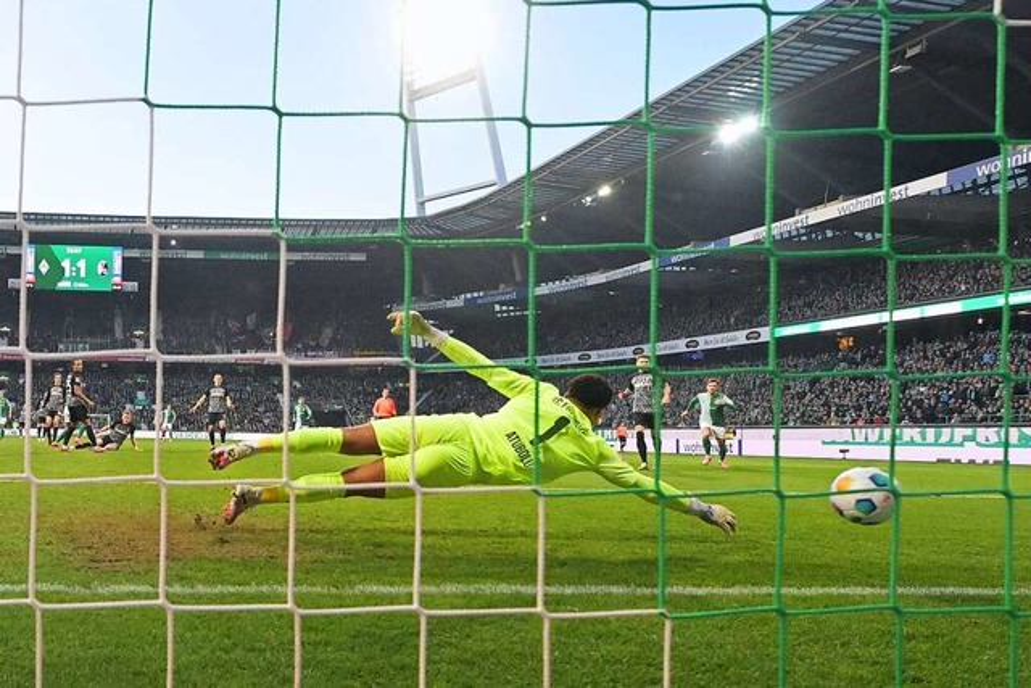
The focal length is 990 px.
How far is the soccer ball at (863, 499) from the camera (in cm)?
503.5
